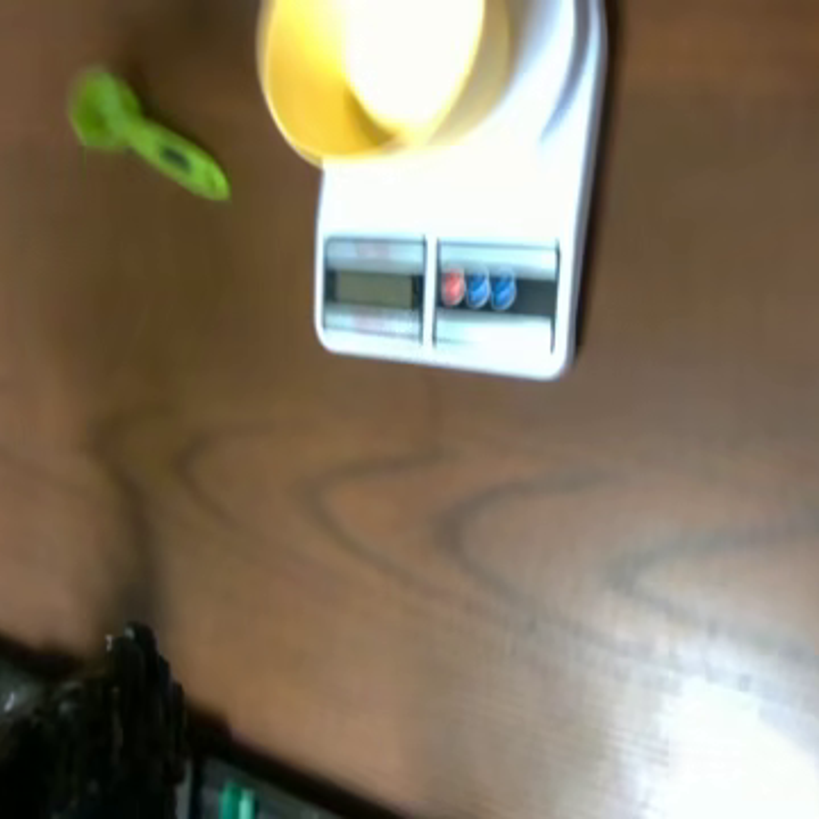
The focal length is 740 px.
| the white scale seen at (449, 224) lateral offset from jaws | left by 3.5cm |
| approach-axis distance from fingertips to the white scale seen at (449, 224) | 29.6cm |
